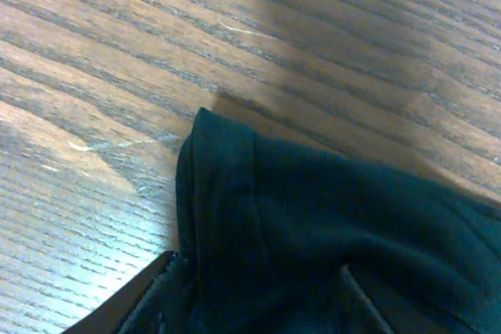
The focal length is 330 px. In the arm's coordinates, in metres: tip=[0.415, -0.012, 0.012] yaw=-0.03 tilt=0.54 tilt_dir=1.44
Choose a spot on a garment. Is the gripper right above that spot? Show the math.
Garment: pixel (332, 244)
Going straight down, the gripper lands at: (245, 254)
Offset right in the picture ≈ 0.030 m
Offset up in the picture ≈ 0.004 m
Picture right, in the arm's axes = (cos(yaw), sin(yaw)) = (cos(-0.03), sin(-0.03)) = (1.000, -0.030)
Picture up, in the arm's axes = (-sin(yaw), cos(yaw)) = (0.030, 1.000)
Move = offset right * picture right + offset up * picture up = 0.030 * (1.000, -0.030) + 0.004 * (0.030, 1.000) = (0.030, 0.003) m
Target = tip + move = (0.415, -0.012) + (0.030, 0.003) = (0.445, -0.009) m
Length of the move = sqrt(0.030^2 + 0.003^2) = 0.030 m
Lined up (within 0.02 m)? 0.030 >= 0.02, so no
